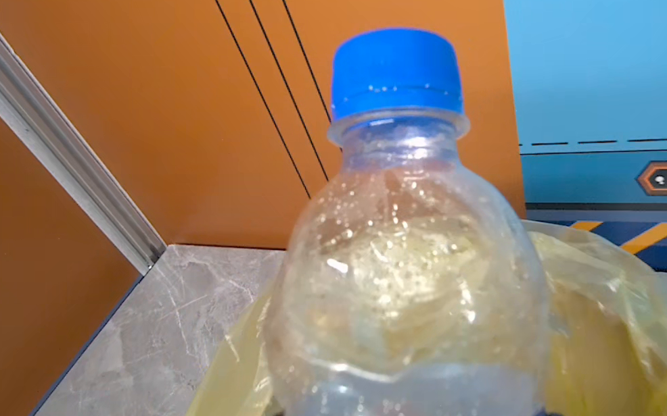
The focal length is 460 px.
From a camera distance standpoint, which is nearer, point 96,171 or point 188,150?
point 188,150

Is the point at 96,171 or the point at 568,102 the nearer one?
the point at 568,102

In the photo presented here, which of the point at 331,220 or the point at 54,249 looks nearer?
the point at 331,220

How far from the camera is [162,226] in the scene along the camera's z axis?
0.798 m

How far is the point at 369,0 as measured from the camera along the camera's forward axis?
1.309 feet

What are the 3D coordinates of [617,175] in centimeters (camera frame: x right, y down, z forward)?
(28.3, -3.0, 41.0)

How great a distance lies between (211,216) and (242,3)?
1.136 feet

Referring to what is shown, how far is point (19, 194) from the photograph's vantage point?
687 millimetres

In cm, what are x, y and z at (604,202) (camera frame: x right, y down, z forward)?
(28.5, -0.5, 43.7)

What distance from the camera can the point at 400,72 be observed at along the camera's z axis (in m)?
0.081

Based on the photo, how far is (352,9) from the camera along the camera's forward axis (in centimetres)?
41.2

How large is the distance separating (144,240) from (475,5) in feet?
2.131

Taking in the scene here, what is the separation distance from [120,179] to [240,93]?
1.016 feet

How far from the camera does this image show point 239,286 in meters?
0.675

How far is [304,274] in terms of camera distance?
0.081 metres

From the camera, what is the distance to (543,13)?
342mm

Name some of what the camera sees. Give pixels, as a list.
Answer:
- clear blue-capped bottle (403,277)

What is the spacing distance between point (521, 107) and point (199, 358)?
47.0 centimetres
